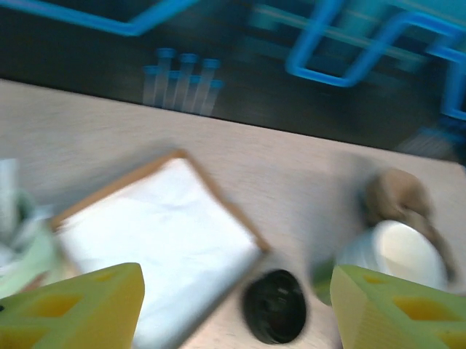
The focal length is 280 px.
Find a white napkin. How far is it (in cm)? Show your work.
Pixel: (164, 223)
Opposite edges: (120, 190), (207, 308)
Size in the image = sqrt((207 - 120)^2 + (308 - 190)^2) = 147 px
True size ≈ 20.5 cm
Distance = focal length * true size / size in the image = 280 * 20.5 / 147 = 39.0 cm
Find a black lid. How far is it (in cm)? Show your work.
Pixel: (274, 302)
Opposite edges: (245, 319), (304, 298)
Size in the image = sqrt((304 - 245)^2 + (319 - 298)^2) = 63 px
True size ≈ 8.7 cm
Distance = focal length * true size / size in the image = 280 * 8.7 / 63 = 38.7 cm
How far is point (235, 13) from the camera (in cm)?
40.6
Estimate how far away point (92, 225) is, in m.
0.38
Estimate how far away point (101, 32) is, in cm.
41.8
